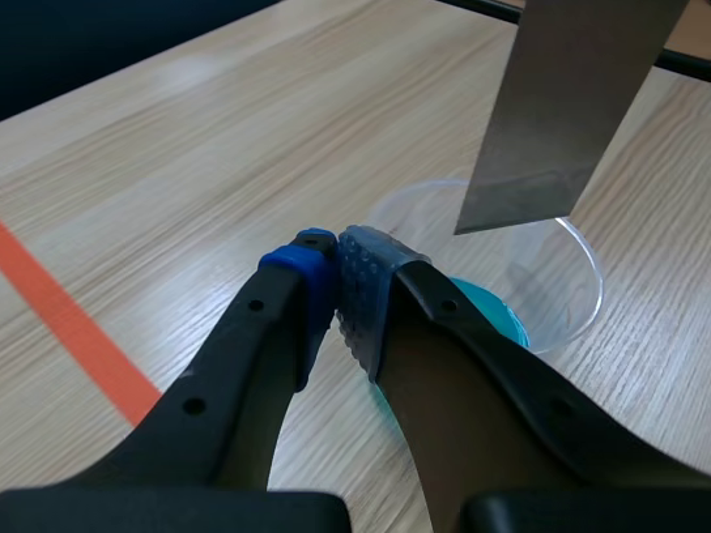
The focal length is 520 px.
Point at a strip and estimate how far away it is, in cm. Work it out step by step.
Location: (102, 359)
Edges: (37, 312), (63, 289)
Size in pixels = sqrt((63 - 37)**2 + (312 - 289)**2) = 35 px
True size ~ 1.9 cm
Distance from the camera = focal length * true size / size in pixels = 520 * 1.9 / 35 = 28.2 cm
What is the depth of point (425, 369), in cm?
8.3
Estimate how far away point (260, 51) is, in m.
0.509
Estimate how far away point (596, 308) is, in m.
0.181
